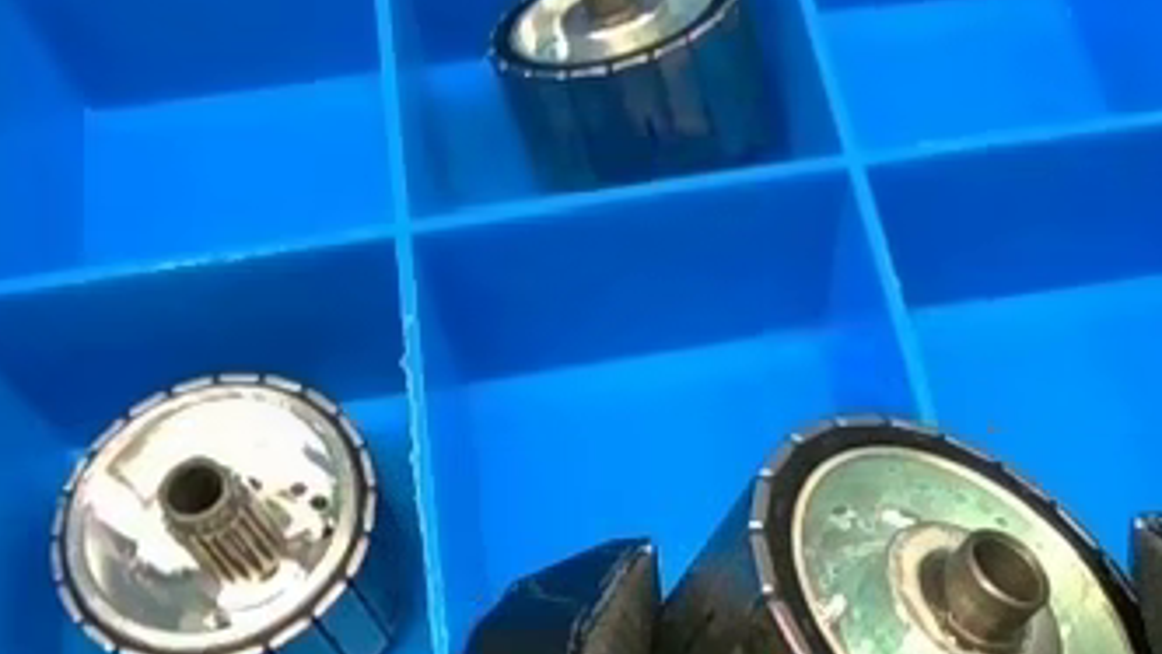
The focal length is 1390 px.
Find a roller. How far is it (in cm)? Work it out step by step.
Position in the image: (222, 540)
Edge pixels: (53, 568), (370, 536)
Span in the image = √((370 - 53)² + (568 - 536)²) = 319 px
Physical span ≈ 3.0 cm
Distance from the camera = focal length · physical span / span in the image = 1390 · 3.0 / 319 = 13.1 cm
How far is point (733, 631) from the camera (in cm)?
9.3
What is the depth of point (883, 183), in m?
0.156
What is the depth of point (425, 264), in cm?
14.9
